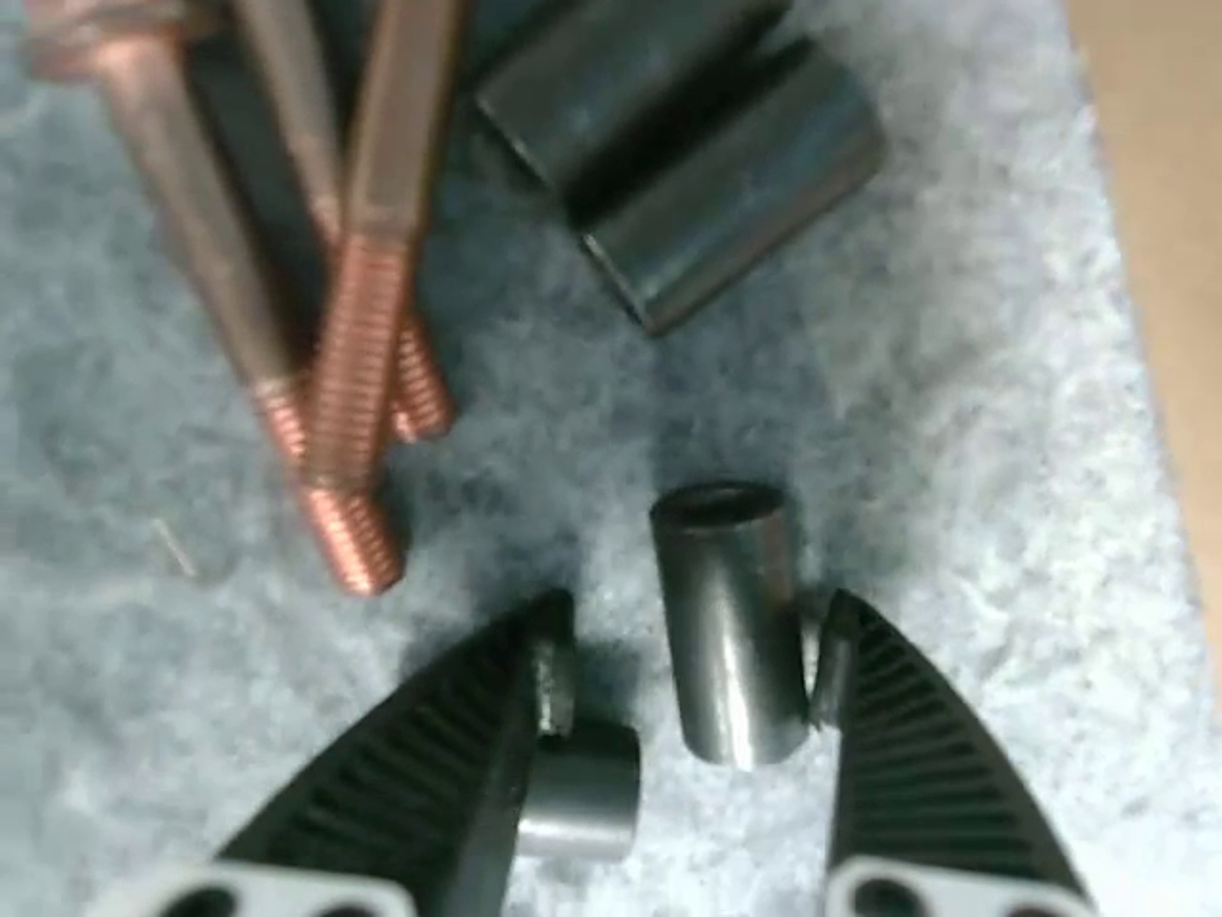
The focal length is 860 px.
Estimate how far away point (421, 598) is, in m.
0.116
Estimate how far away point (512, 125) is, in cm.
9.0
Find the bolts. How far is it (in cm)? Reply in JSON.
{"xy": [354, 367], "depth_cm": 9.3}
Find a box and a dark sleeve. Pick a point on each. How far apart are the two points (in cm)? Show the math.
Box: at (1161, 213), depth ~ 10.6 cm
Dark sleeve: at (732, 619), depth ~ 10.9 cm
Gap across the image ~ 7.3 cm
Depth gap = 10.9 - 10.6 = 0.3 cm
Straight-line distance = sqrt(gap across the image**2 + depth gap**2) = sqrt(7.3**2 + 0.3**2) = 7.3 cm
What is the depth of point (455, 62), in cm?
9.2
